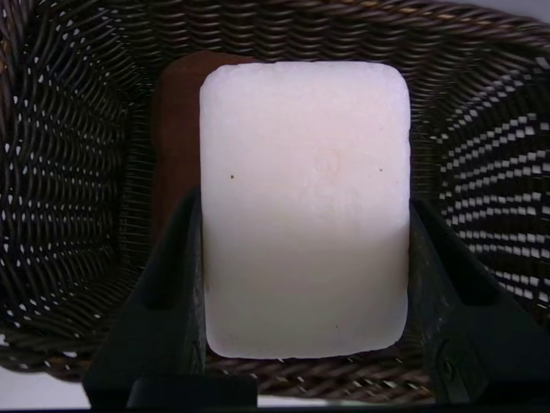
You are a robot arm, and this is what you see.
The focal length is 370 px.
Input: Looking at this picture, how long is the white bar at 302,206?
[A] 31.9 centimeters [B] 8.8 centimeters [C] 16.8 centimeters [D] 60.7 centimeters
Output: B
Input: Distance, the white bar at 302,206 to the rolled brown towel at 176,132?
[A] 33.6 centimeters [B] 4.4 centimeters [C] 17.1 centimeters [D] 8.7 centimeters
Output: C
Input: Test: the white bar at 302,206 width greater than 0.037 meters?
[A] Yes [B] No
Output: A
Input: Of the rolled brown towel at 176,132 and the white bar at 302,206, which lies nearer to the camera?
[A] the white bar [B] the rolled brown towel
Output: A
